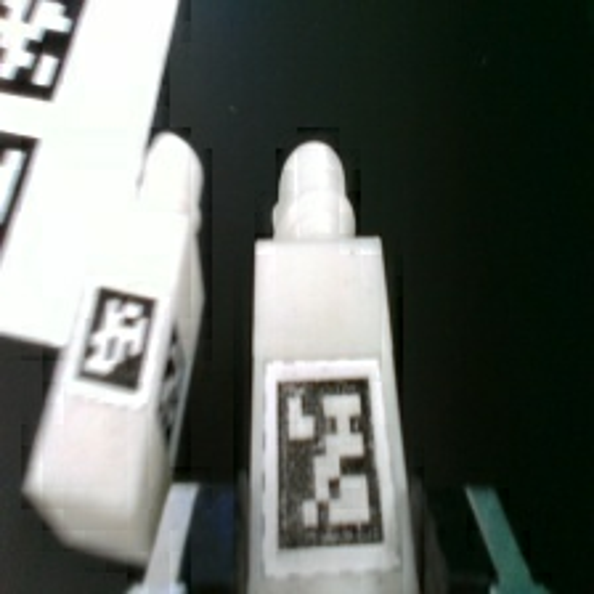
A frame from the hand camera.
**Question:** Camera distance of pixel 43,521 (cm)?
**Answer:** About 13.8 cm

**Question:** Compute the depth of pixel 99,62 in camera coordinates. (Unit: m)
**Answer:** About 0.206 m

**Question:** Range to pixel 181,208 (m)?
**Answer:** About 0.153 m

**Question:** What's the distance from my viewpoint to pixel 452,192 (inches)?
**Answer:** About 7.8 in

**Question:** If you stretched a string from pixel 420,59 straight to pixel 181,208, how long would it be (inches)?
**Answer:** About 5.6 in

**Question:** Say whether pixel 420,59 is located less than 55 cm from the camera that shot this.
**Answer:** Yep

